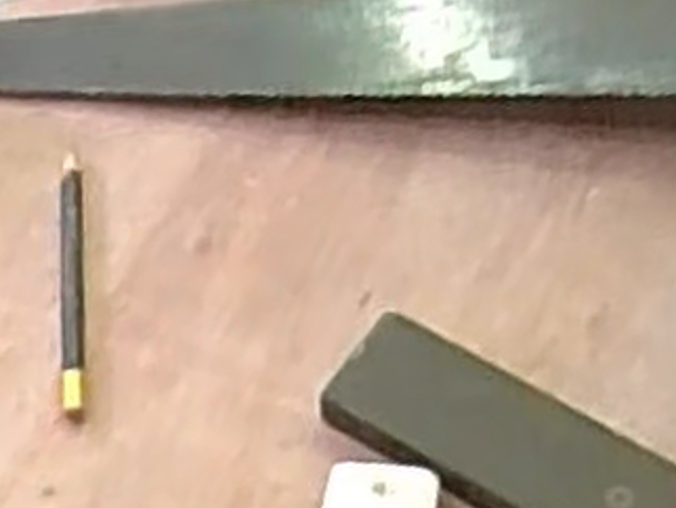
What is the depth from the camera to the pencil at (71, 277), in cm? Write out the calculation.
Edge pixels: (72, 159), (72, 423)
Actual size parallel to the image plane ≈ 10.7 cm
Size in pixels = 423 - 159 = 264 px
Focal length ≈ 1600 px
Distance = focal length · actual size / size in pixels = 1600 · 10.7 / 264 = 64.8 cm
